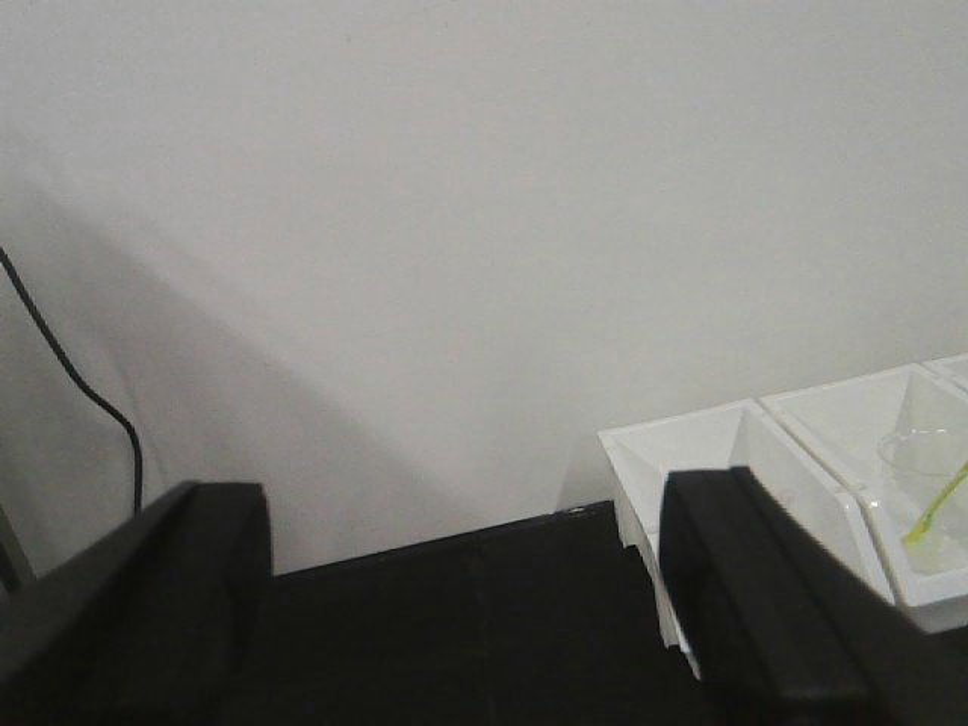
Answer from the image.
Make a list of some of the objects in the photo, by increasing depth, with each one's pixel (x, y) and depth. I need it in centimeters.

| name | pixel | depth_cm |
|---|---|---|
| clear plastic cup | [918, 463] | 70.2 |
| white plastic bin | [741, 433] | 73.3 |
| white plastic bin | [843, 425] | 74.0 |

